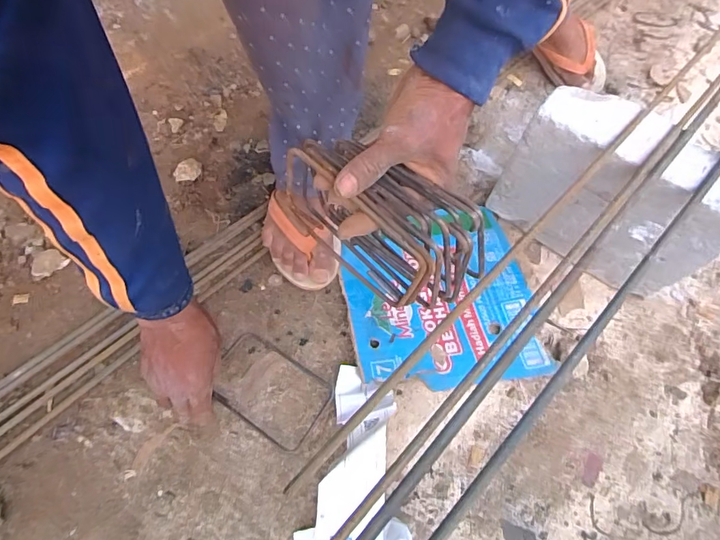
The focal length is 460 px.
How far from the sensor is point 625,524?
1.695 feet

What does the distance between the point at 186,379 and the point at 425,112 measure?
0.338m

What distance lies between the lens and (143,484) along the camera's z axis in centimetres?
49.6

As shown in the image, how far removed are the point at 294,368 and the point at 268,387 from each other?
3.9 cm

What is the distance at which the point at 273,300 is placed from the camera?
0.610m

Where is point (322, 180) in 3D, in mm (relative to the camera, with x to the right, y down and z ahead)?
(-30, -70, 353)

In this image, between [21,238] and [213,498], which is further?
[21,238]

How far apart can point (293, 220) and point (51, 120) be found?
39.0cm

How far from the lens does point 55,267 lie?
1.979ft

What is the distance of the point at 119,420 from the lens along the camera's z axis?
20.04 inches

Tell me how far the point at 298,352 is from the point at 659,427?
44.8 cm

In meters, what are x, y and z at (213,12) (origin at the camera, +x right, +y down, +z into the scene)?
(-0.292, -0.510, 0.889)

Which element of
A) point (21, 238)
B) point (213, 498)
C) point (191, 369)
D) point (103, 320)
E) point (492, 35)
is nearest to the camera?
point (492, 35)

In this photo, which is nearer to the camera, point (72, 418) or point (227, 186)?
point (72, 418)

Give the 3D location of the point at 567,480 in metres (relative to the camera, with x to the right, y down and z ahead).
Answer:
(0.235, 0.240, 0.532)

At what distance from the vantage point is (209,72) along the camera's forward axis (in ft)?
2.674

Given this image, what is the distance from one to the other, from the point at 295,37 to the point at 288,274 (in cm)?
28.8

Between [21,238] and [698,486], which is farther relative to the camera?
[21,238]

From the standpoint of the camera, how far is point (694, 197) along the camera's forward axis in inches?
19.10

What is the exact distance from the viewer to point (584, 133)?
52.6cm

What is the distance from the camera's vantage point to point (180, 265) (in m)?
0.388

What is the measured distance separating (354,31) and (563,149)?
0.914ft

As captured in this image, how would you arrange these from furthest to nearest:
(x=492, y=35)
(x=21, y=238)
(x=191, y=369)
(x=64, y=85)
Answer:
1. (x=21, y=238)
2. (x=191, y=369)
3. (x=492, y=35)
4. (x=64, y=85)
